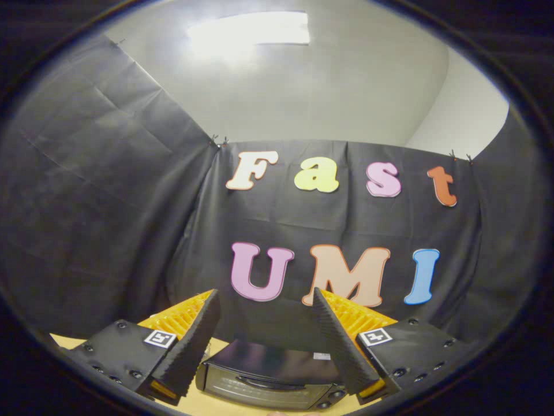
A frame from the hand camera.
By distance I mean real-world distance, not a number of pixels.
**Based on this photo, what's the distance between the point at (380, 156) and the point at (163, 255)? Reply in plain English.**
The distance from the point at (380, 156) to the point at (163, 255) is 134.8 cm.

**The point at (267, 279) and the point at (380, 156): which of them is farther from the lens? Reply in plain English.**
Comparing the point at (380, 156) and the point at (267, 279), the more distant object is the point at (380, 156).

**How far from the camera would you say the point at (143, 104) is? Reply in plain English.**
The point at (143, 104) is at a depth of 66.7 cm.

